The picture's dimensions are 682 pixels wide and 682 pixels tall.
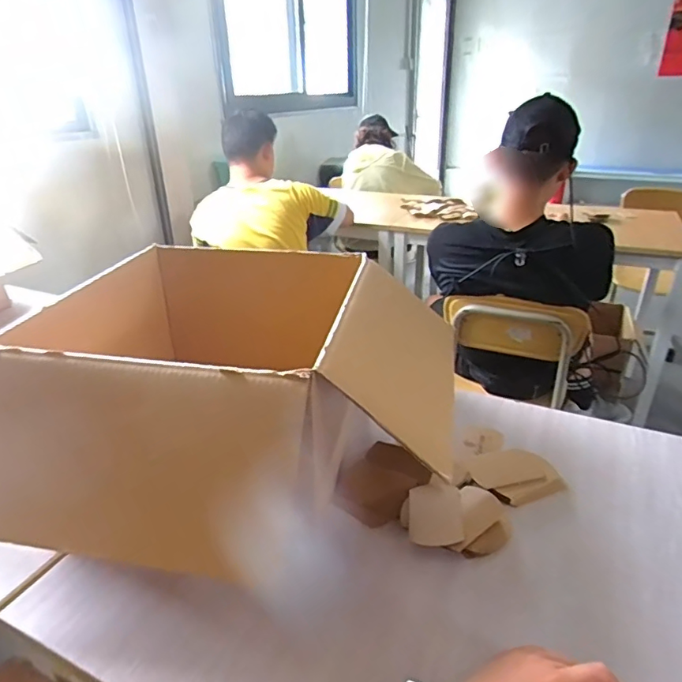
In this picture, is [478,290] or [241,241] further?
[241,241]

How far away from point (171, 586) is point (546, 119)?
109.6 cm

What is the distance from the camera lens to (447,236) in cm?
124.3

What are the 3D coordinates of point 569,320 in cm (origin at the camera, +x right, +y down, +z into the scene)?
(53.1, -4.7, 117.5)

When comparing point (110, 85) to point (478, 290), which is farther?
point (110, 85)

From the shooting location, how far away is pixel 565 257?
1.15 m

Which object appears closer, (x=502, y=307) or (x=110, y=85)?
(x=502, y=307)

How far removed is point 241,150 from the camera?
1.71 meters

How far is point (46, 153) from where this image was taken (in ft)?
5.42

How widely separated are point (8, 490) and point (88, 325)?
439 mm

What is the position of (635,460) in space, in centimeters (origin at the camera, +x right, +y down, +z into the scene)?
(39.4, 16.0, 67.5)

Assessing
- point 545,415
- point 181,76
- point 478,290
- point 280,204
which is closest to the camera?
point 545,415

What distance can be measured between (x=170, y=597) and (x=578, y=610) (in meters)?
0.40

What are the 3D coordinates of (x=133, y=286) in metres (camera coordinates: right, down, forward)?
(-0.351, -0.093, 0.857)

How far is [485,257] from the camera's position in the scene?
1203 mm

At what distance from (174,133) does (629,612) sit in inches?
82.08

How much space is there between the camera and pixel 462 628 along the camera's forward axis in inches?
18.73

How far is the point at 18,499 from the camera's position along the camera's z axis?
18.72 inches

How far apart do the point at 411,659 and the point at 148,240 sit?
1.91 metres

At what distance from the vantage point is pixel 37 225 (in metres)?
1.69

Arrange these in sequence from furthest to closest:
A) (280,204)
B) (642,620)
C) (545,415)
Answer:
(280,204) → (545,415) → (642,620)

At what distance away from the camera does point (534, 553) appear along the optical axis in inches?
21.40

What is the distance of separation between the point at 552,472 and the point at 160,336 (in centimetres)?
67.6
